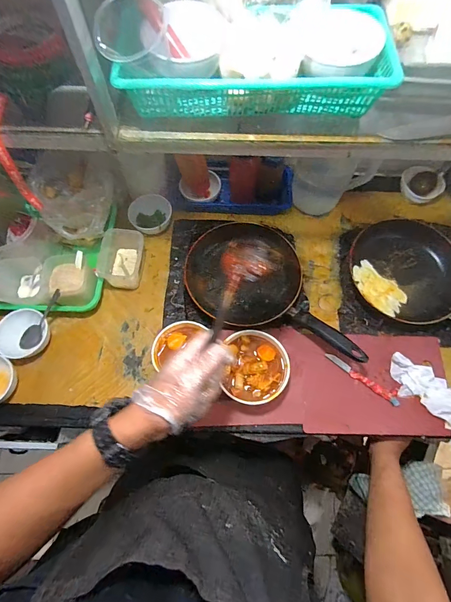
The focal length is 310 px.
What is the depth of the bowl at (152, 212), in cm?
69.8
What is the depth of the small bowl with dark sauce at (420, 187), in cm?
73.8
